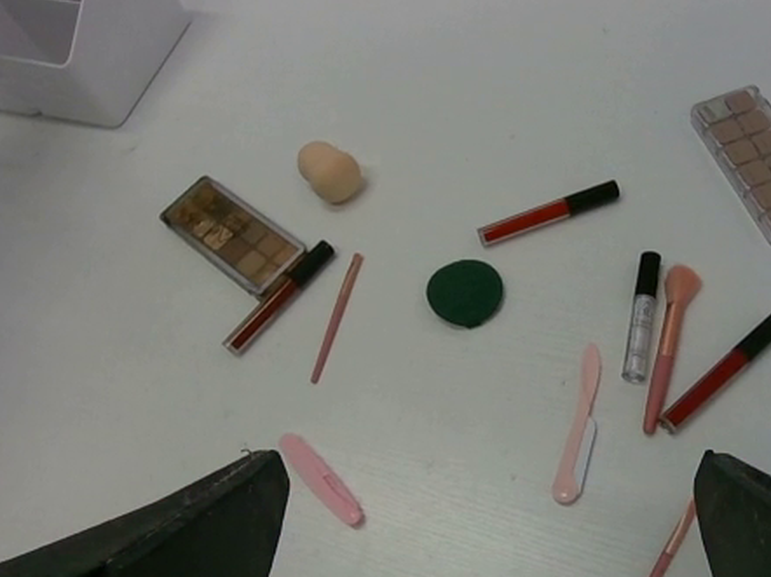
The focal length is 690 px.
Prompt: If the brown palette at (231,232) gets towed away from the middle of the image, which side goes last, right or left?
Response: Right

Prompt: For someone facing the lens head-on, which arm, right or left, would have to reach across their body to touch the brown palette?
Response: Left

